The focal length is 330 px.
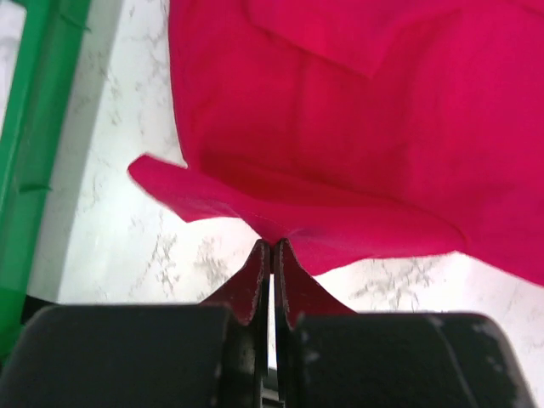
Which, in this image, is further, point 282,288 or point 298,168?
point 298,168

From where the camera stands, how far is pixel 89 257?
0.292 metres

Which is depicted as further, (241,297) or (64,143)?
(64,143)

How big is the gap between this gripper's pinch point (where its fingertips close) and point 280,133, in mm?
131

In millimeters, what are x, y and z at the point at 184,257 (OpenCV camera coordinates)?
(-81, 46, 291)

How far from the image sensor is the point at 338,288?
0.971ft

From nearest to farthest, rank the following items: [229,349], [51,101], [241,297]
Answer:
1. [229,349]
2. [241,297]
3. [51,101]

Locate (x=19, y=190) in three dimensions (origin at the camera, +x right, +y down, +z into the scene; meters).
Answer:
(-0.179, -0.010, 0.230)

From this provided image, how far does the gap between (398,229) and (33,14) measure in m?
0.281

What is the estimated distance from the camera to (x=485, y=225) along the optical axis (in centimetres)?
27.0

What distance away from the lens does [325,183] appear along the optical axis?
0.266m

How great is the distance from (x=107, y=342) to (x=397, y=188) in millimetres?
262

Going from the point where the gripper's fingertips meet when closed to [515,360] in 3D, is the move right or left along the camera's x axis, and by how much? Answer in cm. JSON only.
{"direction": "right", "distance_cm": 2.4}

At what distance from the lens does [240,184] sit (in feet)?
0.830

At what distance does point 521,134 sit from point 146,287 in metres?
0.341

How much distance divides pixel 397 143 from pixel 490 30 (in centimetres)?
10.9

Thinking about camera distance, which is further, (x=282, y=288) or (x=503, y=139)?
(x=503, y=139)

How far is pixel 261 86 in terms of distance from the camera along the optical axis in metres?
0.250

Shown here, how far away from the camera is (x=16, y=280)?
0.271 metres

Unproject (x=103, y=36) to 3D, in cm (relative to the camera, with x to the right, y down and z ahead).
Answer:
(-13.5, -13.1, 25.6)

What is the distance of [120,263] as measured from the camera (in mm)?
293

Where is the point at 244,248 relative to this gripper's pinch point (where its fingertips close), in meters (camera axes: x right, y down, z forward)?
(-0.026, 0.019, 0.140)

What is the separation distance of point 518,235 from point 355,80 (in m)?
0.184

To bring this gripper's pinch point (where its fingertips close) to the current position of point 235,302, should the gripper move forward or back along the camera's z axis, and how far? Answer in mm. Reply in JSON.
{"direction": "back", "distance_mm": 70}

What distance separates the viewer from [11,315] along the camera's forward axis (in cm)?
28.1

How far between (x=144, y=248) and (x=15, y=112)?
13.7cm

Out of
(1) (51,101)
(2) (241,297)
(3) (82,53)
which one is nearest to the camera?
(2) (241,297)
